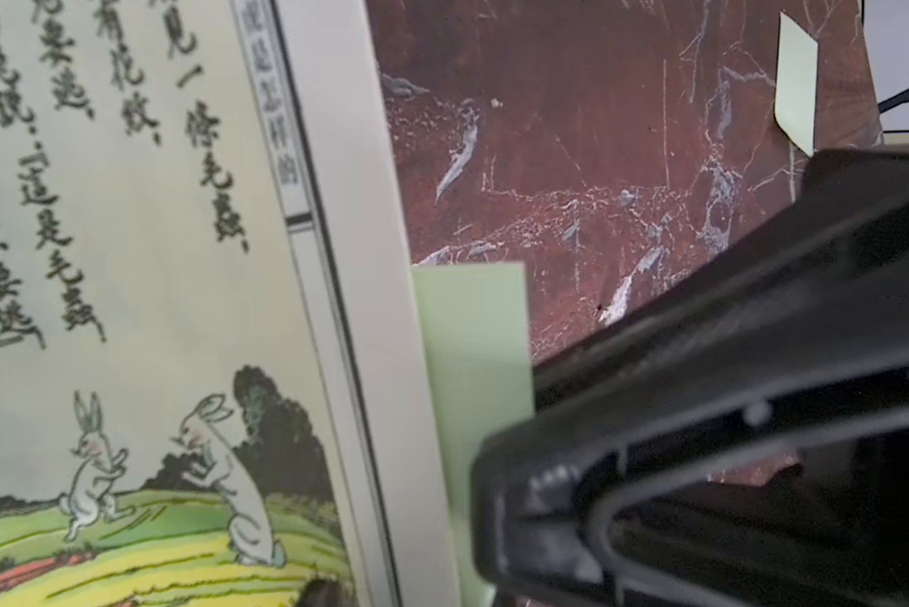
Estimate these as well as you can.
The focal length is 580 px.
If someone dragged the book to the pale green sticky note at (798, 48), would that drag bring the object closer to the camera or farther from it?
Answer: farther
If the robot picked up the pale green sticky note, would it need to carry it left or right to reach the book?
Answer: left
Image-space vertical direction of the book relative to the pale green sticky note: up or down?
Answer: down
